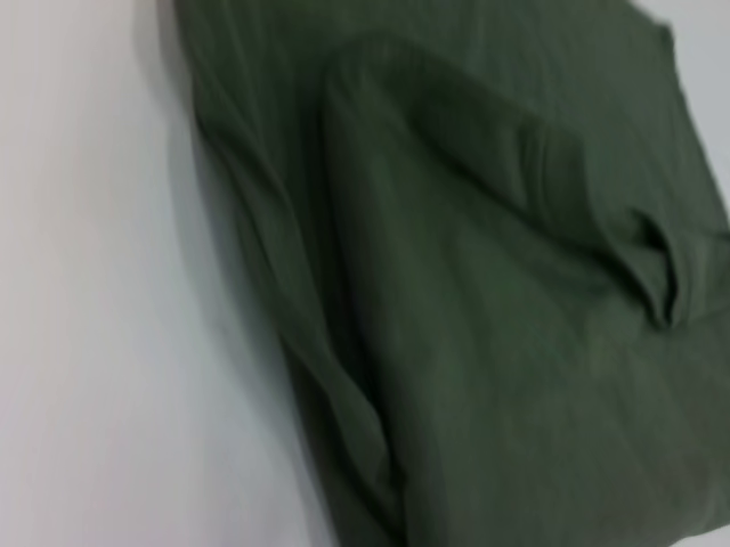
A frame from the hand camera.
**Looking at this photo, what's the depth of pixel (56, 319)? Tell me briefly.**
Pixel (56, 319) has a depth from the camera of 7.4 inches.

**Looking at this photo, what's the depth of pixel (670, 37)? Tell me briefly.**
Pixel (670, 37) has a depth from the camera of 26.0 inches.

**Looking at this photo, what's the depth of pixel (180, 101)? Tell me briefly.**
Pixel (180, 101) has a depth from the camera of 9.5 inches.

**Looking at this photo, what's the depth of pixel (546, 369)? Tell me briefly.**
Pixel (546, 369) has a depth from the camera of 12.7 inches.

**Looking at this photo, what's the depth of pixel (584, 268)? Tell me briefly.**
Pixel (584, 268) has a depth from the camera of 15.2 inches.

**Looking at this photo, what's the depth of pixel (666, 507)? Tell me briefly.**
Pixel (666, 507) has a depth from the camera of 14.0 inches.

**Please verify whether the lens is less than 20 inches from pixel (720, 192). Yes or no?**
No

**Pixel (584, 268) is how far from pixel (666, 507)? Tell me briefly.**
Measured point to point, pixel (666, 507) and pixel (584, 268) are 5.1 inches apart.

